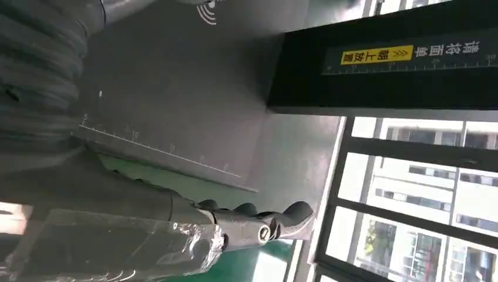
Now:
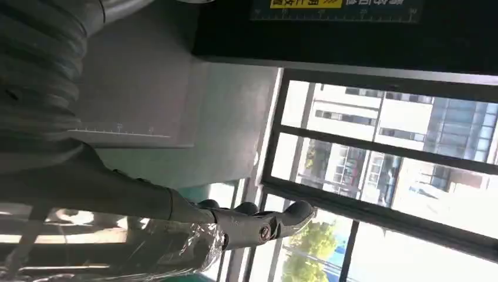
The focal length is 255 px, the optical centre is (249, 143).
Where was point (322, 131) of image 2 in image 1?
[384, 208]
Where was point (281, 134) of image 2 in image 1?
[337, 208]
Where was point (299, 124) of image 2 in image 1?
[357, 200]
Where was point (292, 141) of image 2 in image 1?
[350, 220]
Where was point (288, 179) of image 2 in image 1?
[345, 261]
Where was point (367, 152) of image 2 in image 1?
[443, 243]
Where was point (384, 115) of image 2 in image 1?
[461, 199]
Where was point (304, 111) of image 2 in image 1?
[363, 187]
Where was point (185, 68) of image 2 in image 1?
[259, 116]
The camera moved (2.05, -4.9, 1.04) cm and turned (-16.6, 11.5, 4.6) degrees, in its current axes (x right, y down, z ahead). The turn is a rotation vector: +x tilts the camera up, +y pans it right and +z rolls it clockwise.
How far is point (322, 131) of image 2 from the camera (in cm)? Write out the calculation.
Match in image 1: (384, 208)
Lens distortion: small
With the camera's turn undone = (384, 208) rotated by (16.6, -11.5, -4.6) degrees = (323, 123)
Shift in y = 123 − 131 = -8 px, too small to triangulate
Depth ≈ 241.7 cm
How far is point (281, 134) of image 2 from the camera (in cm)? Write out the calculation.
Match in image 1: (337, 208)
Lens distortion: small
With the camera's turn undone = (337, 208) rotated by (16.6, -11.5, -4.6) degrees = (283, 127)
Shift in y = 127 − 134 = -7 px, too small to triangulate
Depth ≈ 256.1 cm
